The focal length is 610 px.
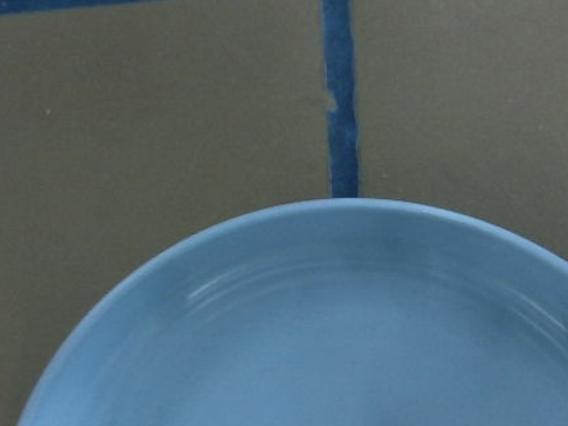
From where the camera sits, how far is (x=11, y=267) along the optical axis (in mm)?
204

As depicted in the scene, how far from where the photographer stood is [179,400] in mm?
184

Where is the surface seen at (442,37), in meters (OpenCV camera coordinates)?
(0.050, -0.055, 0.194)

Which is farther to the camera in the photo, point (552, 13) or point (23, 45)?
point (23, 45)

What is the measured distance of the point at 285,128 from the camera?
197 mm

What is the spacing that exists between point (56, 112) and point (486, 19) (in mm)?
143

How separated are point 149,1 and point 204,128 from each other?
1.87 inches

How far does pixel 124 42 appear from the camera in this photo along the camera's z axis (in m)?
0.208

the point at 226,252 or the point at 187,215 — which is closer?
the point at 226,252

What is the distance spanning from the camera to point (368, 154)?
0.632 ft

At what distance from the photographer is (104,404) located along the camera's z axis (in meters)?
0.180

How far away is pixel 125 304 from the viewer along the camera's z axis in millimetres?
172

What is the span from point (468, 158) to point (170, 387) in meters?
0.115

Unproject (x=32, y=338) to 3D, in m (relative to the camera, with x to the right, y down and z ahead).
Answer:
(-0.082, 0.041, 0.201)

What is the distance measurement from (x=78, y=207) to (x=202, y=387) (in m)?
0.072

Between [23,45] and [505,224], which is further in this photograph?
[23,45]

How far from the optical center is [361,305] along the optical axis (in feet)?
0.593

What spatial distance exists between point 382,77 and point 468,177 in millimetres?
42

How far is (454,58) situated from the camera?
193mm

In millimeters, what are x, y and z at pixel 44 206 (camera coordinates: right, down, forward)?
(-79, -2, 205)

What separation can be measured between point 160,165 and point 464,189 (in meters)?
0.098
